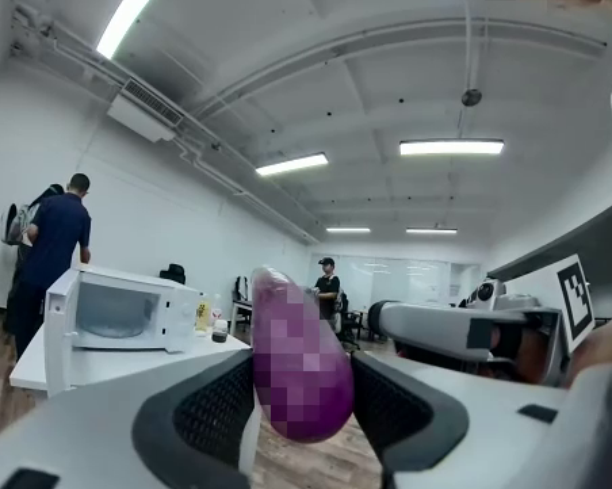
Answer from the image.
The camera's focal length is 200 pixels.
Question: Estimate how far from the lens the point at x=450, y=291 is.
(A) 6.91 metres
(B) 4.87 metres
Answer: (B)

Question: Which of the point at x=332, y=69 or the point at x=387, y=157 is the shorter distance from the camera?
(A) the point at x=387, y=157
(B) the point at x=332, y=69
Answer: (B)

Question: So how far away from us is the point at x=244, y=148 in this picture?
(A) 2.00 metres
(B) 2.81 metres
(C) 3.94 metres
Answer: (C)

Question: Camera distance of the point at x=337, y=136?
(A) 1.60 metres
(B) 3.35 metres
Answer: (B)

